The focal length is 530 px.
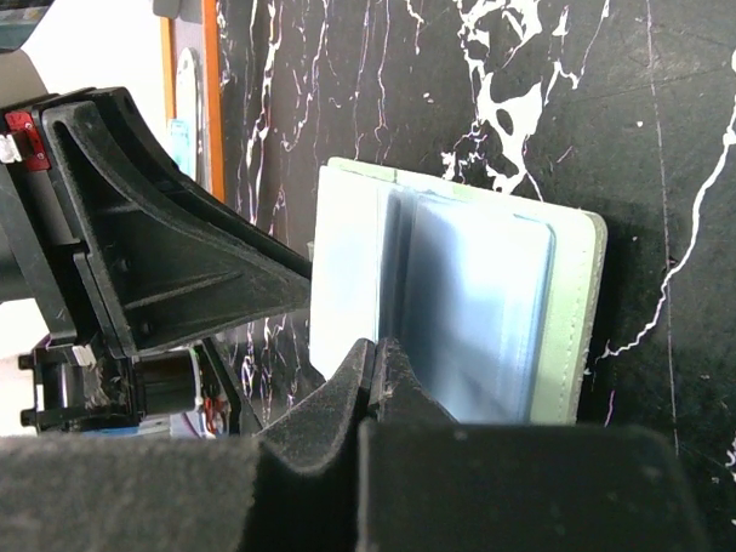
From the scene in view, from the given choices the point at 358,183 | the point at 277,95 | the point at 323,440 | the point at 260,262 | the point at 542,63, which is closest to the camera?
the point at 323,440

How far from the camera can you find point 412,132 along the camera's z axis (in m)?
0.19

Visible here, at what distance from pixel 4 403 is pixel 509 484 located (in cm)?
50.2

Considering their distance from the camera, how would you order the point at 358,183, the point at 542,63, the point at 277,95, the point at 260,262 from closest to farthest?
the point at 542,63 → the point at 358,183 → the point at 260,262 → the point at 277,95

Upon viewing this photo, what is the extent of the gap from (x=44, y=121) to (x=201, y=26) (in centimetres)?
26.0

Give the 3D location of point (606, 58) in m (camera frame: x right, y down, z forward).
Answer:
(0.056, -0.051, 0.120)

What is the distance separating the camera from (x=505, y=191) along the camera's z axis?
0.15 m

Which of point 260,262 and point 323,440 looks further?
point 260,262

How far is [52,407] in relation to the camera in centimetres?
44.0

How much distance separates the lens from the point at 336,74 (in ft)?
0.81

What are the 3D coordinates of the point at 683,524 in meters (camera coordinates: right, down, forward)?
(0.018, 0.014, 0.029)

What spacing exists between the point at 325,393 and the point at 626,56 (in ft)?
0.33

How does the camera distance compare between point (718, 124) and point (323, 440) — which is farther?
point (718, 124)

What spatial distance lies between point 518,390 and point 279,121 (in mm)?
239

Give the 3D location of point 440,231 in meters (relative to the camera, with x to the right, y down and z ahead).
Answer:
(0.022, -0.014, 0.160)

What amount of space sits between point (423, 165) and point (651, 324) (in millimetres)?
101

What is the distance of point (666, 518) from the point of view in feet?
0.10

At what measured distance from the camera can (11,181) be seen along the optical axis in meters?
0.19

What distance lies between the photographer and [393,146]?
0.21 metres

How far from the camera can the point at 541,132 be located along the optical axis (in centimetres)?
13.9

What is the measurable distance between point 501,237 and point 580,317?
2.9 cm

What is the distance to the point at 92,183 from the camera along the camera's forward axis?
0.658 ft

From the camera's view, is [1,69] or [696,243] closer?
[696,243]
